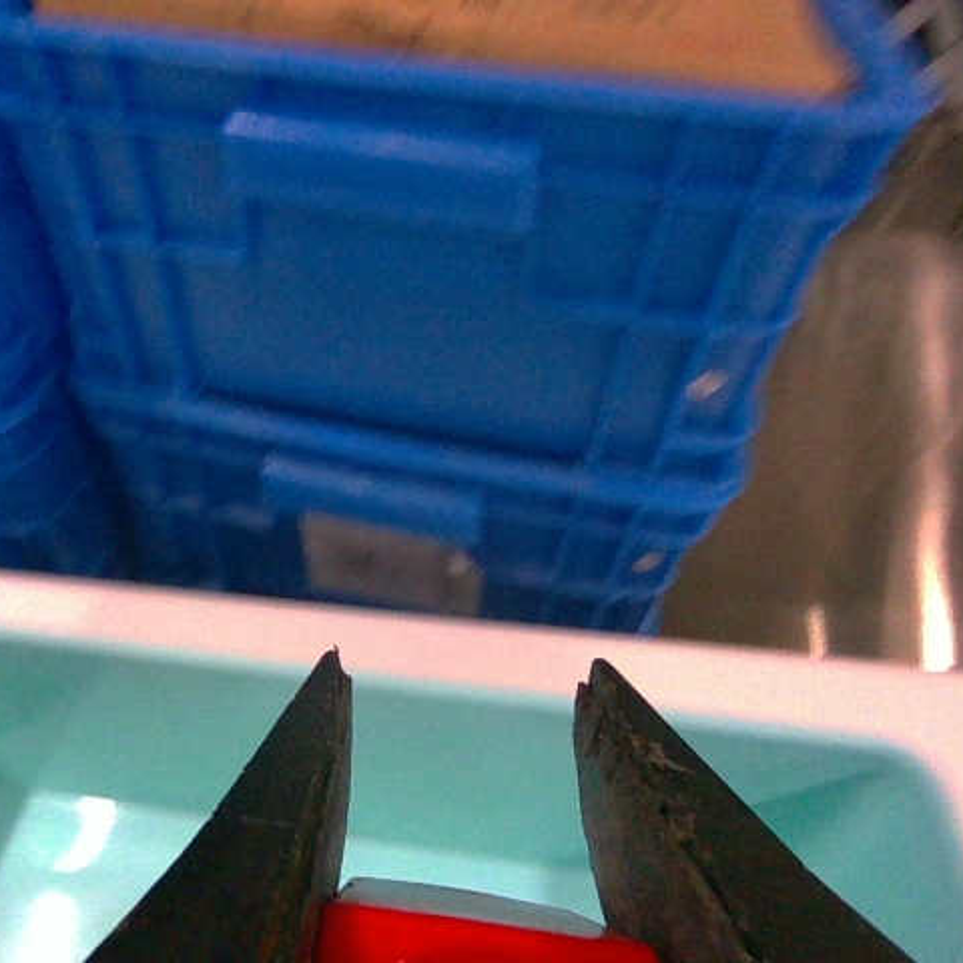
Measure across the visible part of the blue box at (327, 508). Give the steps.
True size ≈ 29.0 cm
Endpoints: (120, 483), (683, 553)
Size in pixels = √((683 − 120)² + (553 − 483)²) = 567 px
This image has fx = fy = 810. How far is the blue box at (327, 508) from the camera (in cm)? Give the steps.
Distance = focal length × true size / size in pixels = 810 × 29.0 / 567 = 41.4 cm
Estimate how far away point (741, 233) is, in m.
0.26
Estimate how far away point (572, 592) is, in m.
0.41
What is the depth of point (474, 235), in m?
0.28
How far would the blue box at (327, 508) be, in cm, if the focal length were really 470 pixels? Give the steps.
Distance = focal length × true size / size in pixels = 470 × 29.0 / 567 = 24.0 cm
